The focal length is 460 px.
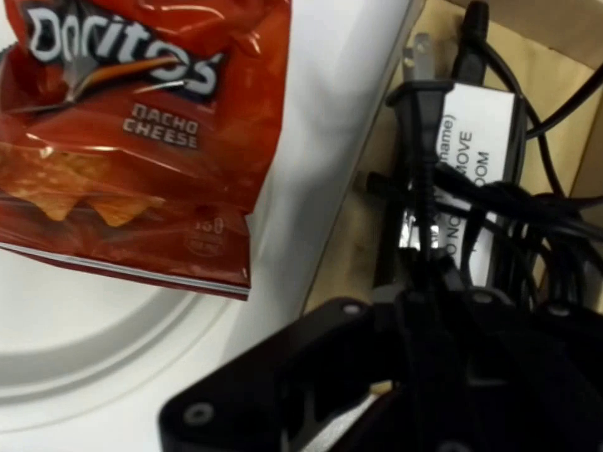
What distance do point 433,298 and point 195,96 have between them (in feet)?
0.372

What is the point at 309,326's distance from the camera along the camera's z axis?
113 millimetres

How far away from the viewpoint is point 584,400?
0.077 m

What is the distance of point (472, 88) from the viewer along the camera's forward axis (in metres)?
0.194

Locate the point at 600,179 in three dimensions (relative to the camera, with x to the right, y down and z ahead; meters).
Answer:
(0.154, -0.024, 0.226)

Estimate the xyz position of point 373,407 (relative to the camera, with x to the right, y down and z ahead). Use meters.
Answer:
(0.014, 0.036, 0.089)

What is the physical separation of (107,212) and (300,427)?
4.91 inches

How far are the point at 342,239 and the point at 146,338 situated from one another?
0.326ft

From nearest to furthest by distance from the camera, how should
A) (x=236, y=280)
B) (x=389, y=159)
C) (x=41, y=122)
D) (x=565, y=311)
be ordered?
(x=565, y=311), (x=41, y=122), (x=236, y=280), (x=389, y=159)

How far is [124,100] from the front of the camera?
0.170m

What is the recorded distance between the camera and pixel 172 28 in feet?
0.556

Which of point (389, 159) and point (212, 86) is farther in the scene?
point (389, 159)

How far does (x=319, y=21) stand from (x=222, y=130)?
9.5 cm

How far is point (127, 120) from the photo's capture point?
0.170 meters

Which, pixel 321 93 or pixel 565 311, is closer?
pixel 565 311

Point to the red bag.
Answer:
(115, 139)

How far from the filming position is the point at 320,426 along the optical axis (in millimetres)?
110

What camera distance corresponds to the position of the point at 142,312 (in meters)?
0.216
